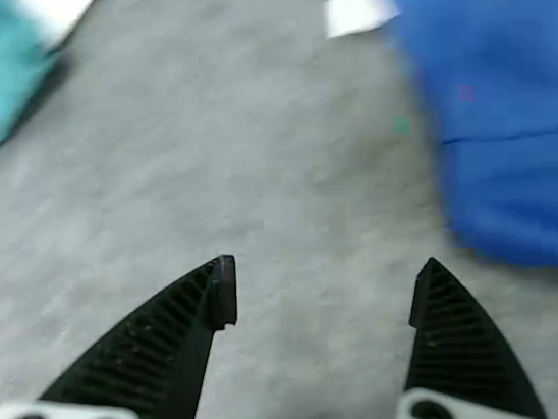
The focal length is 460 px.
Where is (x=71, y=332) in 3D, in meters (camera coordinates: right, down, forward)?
(-0.090, 0.053, 0.198)

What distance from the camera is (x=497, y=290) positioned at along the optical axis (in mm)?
209

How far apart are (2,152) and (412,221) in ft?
0.56

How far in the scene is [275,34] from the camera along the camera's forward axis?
182 mm

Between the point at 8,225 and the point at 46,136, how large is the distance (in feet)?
0.14

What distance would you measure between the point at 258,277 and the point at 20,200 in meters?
0.10

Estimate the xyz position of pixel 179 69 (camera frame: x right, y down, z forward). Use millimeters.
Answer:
(-40, -56, 182)

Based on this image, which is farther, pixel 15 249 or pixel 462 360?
pixel 15 249

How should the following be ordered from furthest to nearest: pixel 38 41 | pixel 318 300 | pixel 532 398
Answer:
pixel 318 300
pixel 38 41
pixel 532 398

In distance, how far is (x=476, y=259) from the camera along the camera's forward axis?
0.21 meters

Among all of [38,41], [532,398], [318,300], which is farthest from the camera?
[318,300]

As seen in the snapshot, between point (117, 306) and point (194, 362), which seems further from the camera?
point (117, 306)

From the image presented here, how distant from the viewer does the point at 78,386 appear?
0.08 m

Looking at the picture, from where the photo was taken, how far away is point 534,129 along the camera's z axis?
0.18m

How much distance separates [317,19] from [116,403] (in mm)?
155

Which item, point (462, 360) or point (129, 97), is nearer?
point (462, 360)

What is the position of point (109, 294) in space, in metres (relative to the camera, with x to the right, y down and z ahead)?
(-0.073, 0.036, 0.196)

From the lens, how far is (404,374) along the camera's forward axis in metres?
0.21

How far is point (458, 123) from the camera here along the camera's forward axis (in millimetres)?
188

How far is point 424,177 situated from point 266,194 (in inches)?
2.60

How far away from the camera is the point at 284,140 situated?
7.47 inches

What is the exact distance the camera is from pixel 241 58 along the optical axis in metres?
0.18

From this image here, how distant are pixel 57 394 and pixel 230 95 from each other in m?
0.13
